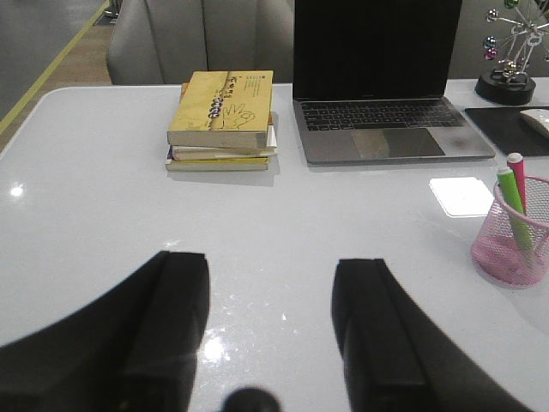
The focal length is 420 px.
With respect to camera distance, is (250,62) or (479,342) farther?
(250,62)

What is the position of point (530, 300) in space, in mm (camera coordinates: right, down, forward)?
(280, 125, 465)

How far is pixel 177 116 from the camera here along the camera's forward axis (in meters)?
0.641

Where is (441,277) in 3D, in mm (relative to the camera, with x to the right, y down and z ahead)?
(191, 104, 487)

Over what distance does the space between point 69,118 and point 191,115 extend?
0.263m

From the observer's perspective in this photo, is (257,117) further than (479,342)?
Yes

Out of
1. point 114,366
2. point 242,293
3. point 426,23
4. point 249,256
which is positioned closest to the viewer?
point 114,366

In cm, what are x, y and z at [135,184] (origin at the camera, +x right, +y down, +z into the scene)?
(-20.2, -0.4, 60.9)

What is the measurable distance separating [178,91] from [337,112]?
1.049ft

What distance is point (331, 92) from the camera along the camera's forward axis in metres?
0.805

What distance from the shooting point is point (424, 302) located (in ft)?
1.512

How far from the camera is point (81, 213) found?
56.0 centimetres

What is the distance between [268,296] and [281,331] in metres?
0.045

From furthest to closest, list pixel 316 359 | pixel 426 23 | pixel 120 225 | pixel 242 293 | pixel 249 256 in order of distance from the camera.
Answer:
pixel 426 23, pixel 120 225, pixel 249 256, pixel 242 293, pixel 316 359

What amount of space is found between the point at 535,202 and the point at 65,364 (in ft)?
1.747

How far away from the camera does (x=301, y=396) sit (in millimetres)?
379

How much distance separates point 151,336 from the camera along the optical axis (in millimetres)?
81

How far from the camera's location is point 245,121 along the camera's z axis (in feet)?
2.045

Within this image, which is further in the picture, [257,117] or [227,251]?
[257,117]

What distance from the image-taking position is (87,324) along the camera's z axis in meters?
0.077

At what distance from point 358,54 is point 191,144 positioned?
0.367 m

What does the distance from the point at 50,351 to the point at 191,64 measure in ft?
3.637

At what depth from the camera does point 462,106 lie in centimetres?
82.2
